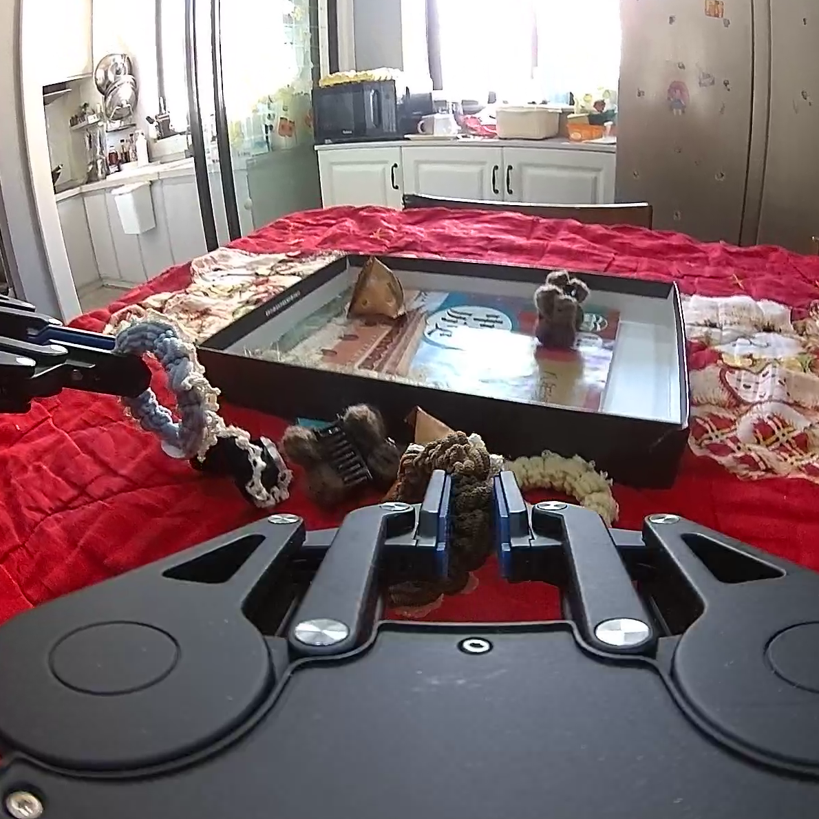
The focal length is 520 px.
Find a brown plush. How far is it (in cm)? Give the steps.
Position in the image: (559, 299)
Edge pixels: (534, 304), (583, 315)
Apparent size = √((583 − 534)² + (315 − 304)²) = 50 px
Real size ≈ 3.6 cm
Distance = focal length × real size ÷ apparent size = 520 × 3.6 ÷ 50 = 37.4 cm
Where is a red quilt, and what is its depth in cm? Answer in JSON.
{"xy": [58, 497], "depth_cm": 23.8}
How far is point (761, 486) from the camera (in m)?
0.245
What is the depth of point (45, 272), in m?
1.120
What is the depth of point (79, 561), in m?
0.196
